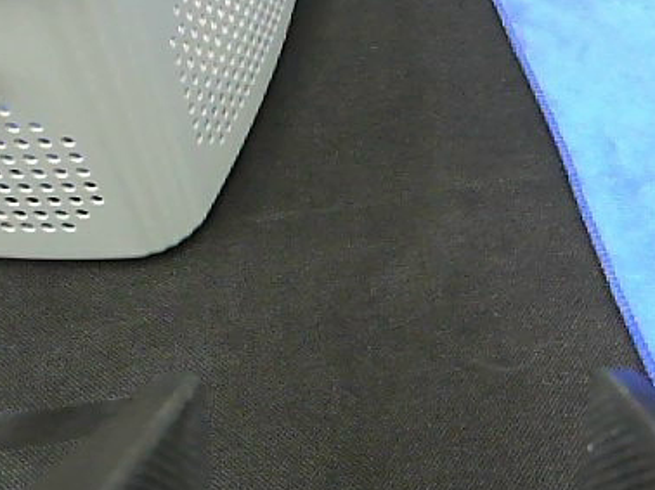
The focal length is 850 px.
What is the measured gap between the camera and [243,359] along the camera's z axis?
1.370ft

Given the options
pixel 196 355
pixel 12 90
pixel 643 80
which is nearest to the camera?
pixel 12 90

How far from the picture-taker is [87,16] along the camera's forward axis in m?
0.337

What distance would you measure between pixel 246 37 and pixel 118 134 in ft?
0.408

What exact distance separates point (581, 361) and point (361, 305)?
0.361 ft

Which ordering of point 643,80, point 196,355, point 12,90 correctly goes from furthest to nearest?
1. point 643,80
2. point 196,355
3. point 12,90

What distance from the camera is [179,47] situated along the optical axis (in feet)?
1.301

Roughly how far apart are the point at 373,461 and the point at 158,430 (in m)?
0.286

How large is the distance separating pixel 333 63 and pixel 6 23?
25.2 cm

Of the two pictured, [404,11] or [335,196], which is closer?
[335,196]

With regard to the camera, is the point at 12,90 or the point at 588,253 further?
the point at 588,253

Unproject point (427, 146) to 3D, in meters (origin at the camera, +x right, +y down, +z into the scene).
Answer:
(0.058, -0.058, 0.495)

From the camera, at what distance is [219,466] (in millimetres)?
384

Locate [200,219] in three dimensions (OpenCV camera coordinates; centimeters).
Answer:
(-6.8, -1.4, 46.3)

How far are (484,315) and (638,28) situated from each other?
0.248 meters

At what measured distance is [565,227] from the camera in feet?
1.469

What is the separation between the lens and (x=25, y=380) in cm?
42.4

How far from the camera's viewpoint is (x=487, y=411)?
38.7cm

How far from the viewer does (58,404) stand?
0.413m

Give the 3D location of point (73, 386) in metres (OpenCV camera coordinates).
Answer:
(-0.119, 0.066, 0.418)

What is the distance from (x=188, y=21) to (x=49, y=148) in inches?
3.33

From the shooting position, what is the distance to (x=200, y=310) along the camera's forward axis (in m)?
0.438
